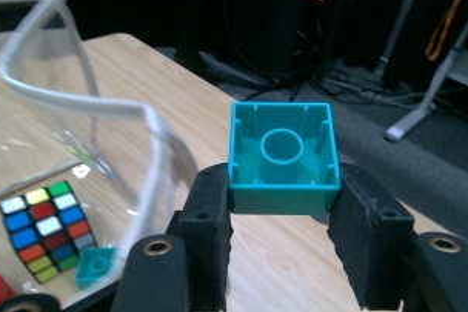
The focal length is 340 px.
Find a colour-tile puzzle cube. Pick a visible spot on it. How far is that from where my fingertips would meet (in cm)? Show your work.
Where the fingertips would meet: at (280, 186), depth ≈ 11.2 cm
Colour-tile puzzle cube: at (46, 223), depth ≈ 27.3 cm
Forward = object depth - fingertip depth = 27.3 - 11.2 = 16.1 cm
Right of the fingertips ≈ -17.8 cm
Down from the fingertips ≈ 4.1 cm
Total distance = √(forward² + right² + down²) = √(16.1² + (-17.8)² + 4.1²) = 24.3 cm
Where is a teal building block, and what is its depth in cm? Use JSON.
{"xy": [293, 191], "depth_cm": 8.8}
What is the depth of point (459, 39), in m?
1.512
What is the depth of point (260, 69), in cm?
174.7
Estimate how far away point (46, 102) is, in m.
0.173
